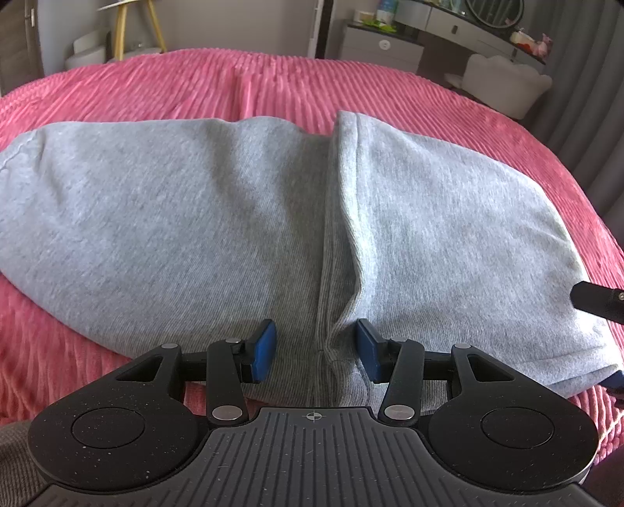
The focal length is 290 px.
**Question:** Estimate the distance between the camera and the white chair at column 503, row 85.
**Answer:** I'd estimate 964 mm.

**Question:** How much distance separates the camera from the grey dresser at column 382, row 46?
**Answer:** The grey dresser at column 382, row 46 sits about 1094 mm away.

**Question:** How much is the distance from the grey dresser at column 382, row 46 to the white chair at column 503, row 85?
**Answer:** It's about 602 mm.

**Question:** Depth estimate for the pink ribbed bedspread at column 272, row 81, please.
**Answer:** The depth is 374 mm.

